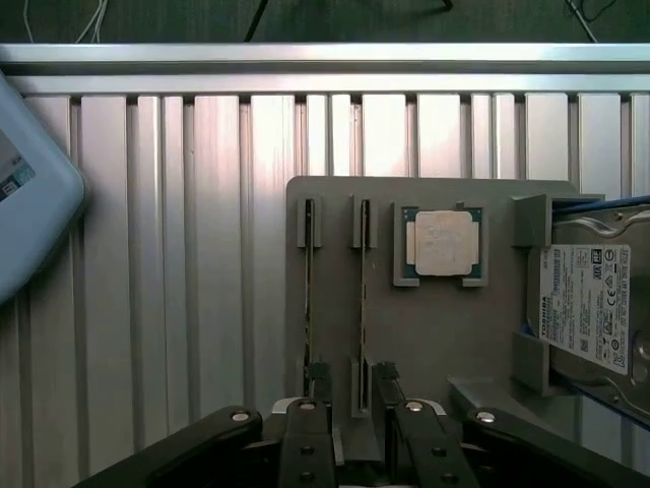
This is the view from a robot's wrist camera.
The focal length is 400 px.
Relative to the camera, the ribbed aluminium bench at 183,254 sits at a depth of 28.3 cm.
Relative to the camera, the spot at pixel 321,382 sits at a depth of 12.8 cm.
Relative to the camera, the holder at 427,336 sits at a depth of 27.9 cm.
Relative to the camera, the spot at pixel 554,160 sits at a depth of 28.9 cm.
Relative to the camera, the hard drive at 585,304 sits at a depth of 21.4 cm.
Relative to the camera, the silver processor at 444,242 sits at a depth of 26.5 cm.
